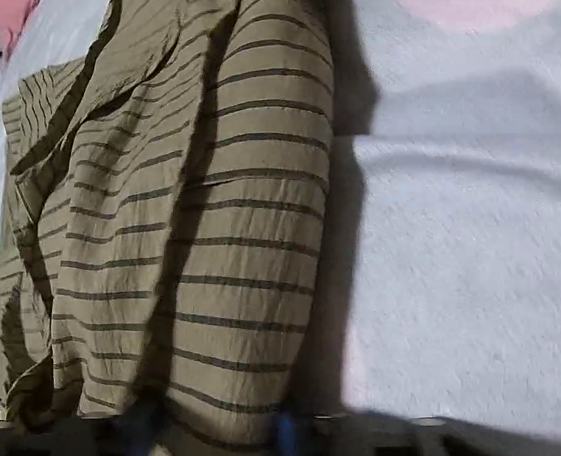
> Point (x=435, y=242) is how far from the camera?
117 mm or so.
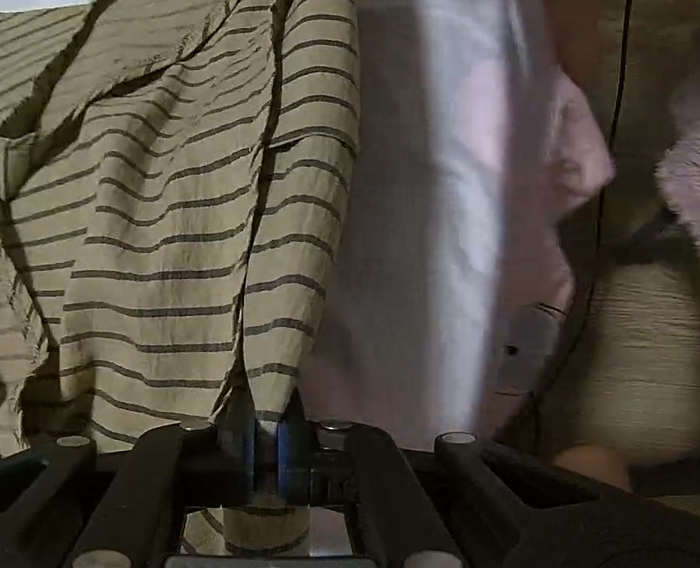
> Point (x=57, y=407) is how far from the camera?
192 mm or so.
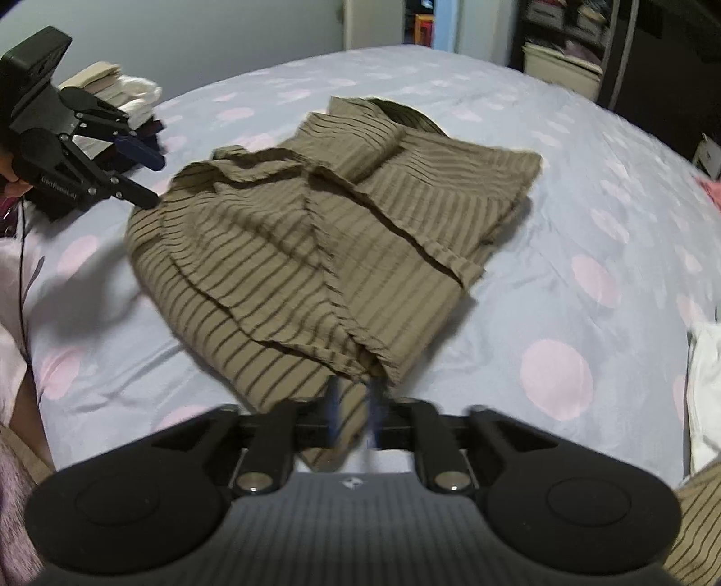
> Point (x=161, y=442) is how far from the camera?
62 mm or so.
